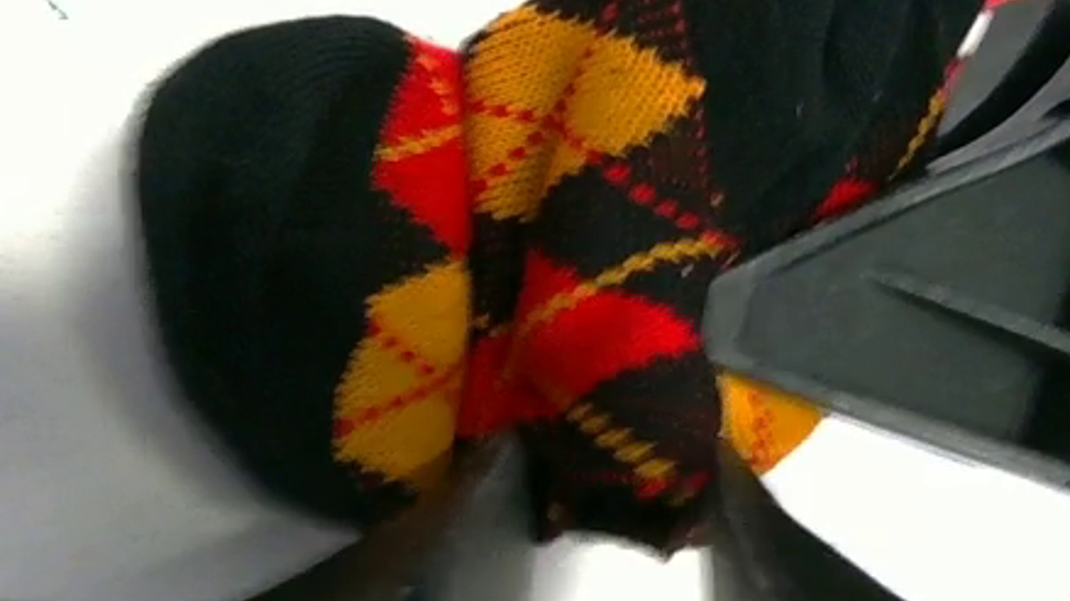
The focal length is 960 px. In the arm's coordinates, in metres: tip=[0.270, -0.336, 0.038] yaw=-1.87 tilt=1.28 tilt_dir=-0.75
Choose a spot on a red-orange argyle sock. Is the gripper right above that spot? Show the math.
Red-orange argyle sock: pixel (418, 247)
Where the gripper would land: (482, 454)
Offset right in the image ≈ -0.034 m
Offset up in the image ≈ 0.027 m
Image right, in the arm's axes = (cos(yaw), sin(yaw)) = (cos(-1.87), sin(-1.87)) = (-0.295, -0.956)
Image up, in the arm's axes = (-sin(yaw), cos(yaw)) = (0.956, -0.295)
Move = offset right × image right + offset up × image up = -0.034 × (-0.295, -0.956) + 0.027 × (0.956, -0.295) = (0.036, 0.025) m
Goal = tip + move = (0.270, -0.336) + (0.036, 0.025) = (0.306, -0.311) m
Length of the move = √(0.036² + 0.025²) = 0.044 m
Lined up (within 0.02 m)? 0.044 ≥ 0.02, so no
